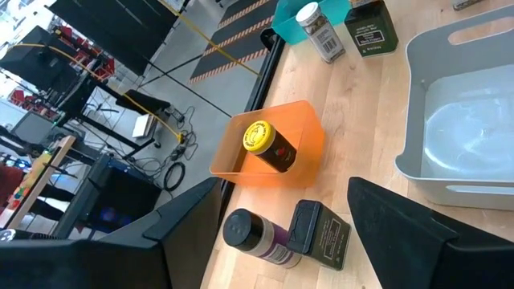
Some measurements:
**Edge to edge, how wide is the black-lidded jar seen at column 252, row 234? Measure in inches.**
1.6 inches.

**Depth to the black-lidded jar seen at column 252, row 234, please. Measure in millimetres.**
283 millimetres.

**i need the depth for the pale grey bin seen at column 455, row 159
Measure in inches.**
11.4 inches.

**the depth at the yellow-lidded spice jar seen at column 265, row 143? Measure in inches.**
13.6 inches.

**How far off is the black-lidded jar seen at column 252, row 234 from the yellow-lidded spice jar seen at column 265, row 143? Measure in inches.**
4.7 inches.

